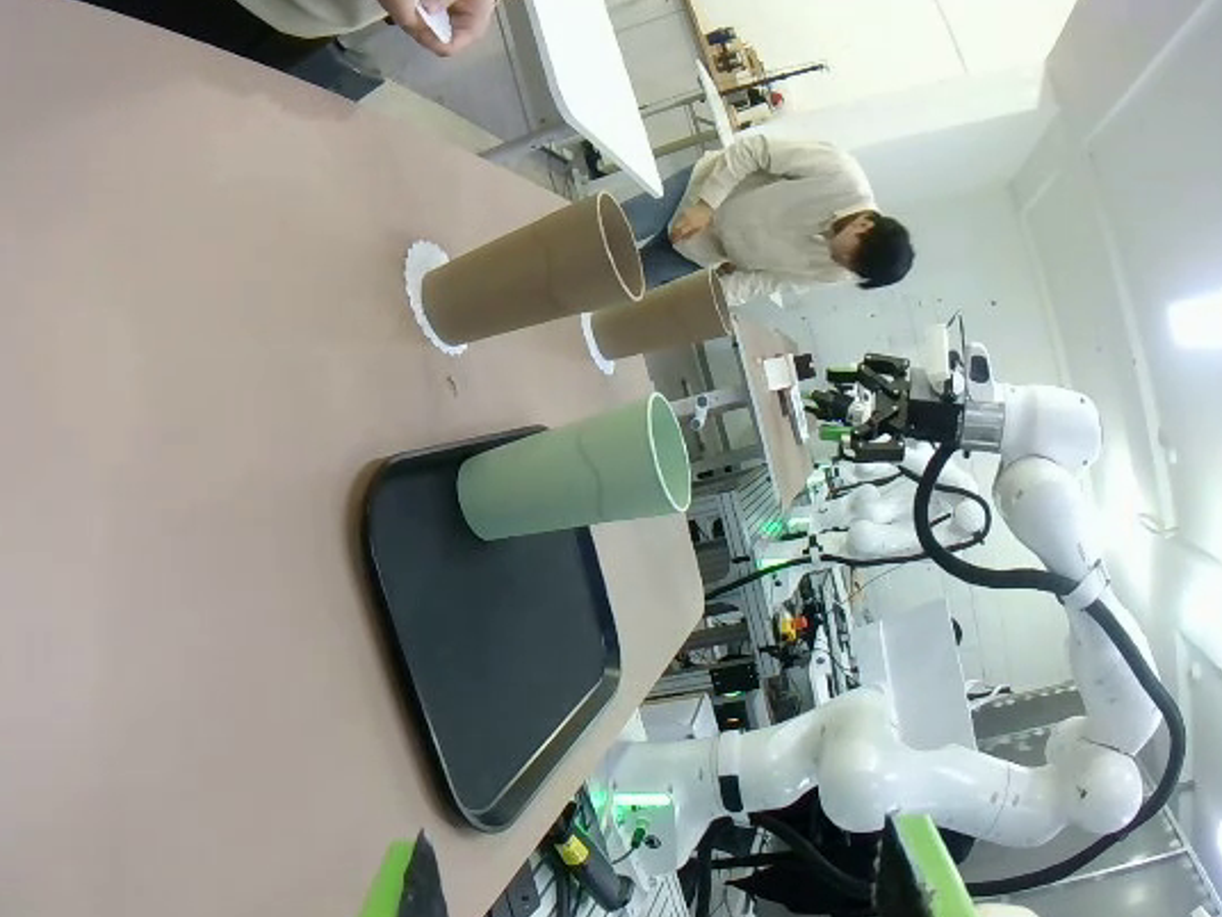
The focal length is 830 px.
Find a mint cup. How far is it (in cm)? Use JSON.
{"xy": [614, 466], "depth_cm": 54.9}
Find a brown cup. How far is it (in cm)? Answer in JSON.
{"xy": [568, 263], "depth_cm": 55.9}
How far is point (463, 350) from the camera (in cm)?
66.0
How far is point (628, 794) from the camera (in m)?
1.060
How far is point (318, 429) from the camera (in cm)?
46.7
